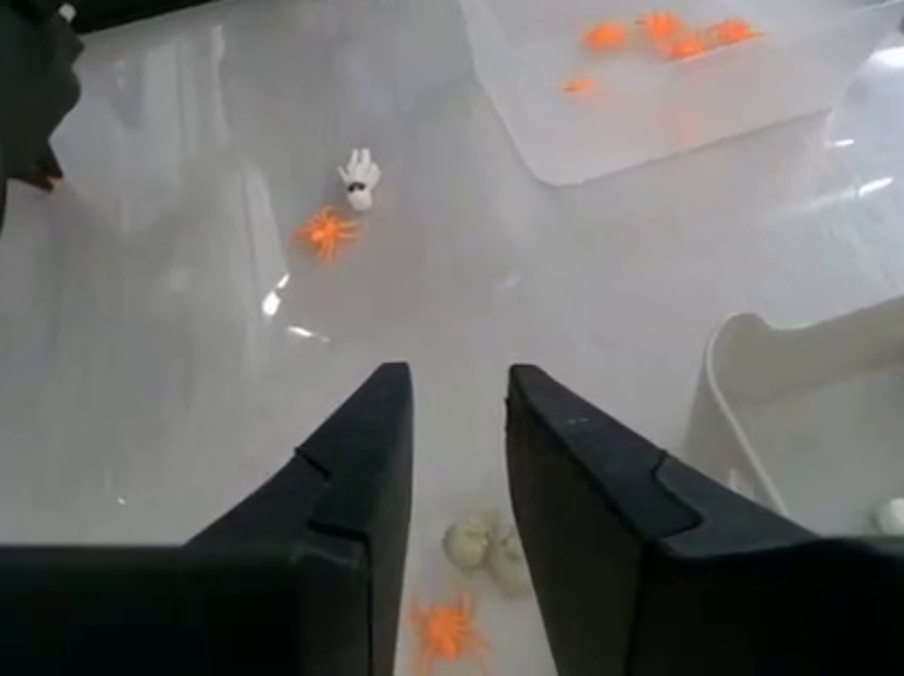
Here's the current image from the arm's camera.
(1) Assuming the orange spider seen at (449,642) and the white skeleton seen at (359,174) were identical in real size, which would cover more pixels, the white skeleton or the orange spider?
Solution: The orange spider
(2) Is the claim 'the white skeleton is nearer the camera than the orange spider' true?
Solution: No
